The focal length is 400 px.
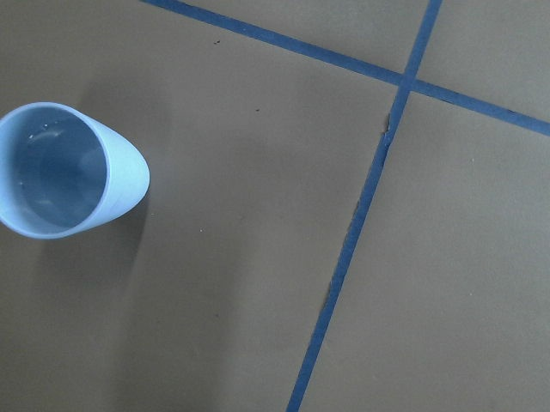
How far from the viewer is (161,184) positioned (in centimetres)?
33.2

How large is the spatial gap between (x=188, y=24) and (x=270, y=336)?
0.879 ft

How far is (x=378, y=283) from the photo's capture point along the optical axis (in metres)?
0.33

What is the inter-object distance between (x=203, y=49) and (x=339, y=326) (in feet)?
0.84

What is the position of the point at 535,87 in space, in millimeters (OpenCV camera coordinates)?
(213, -96, 324)

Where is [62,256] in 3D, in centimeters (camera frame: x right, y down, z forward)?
(-18.0, 4.4, 33.5)

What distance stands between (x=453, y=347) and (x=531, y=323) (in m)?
0.07

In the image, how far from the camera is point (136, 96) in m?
0.33

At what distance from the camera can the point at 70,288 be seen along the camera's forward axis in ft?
1.10

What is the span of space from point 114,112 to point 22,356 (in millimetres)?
223

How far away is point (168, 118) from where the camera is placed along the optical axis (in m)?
0.33

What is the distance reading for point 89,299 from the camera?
33.6 centimetres

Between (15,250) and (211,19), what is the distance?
0.26m

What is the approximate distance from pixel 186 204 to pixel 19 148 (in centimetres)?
12.5

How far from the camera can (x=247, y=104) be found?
1.077ft

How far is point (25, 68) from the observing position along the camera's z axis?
1.083 feet

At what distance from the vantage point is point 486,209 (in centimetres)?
32.9

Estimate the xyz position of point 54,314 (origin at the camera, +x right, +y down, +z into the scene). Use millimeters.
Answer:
(-188, 94, 337)
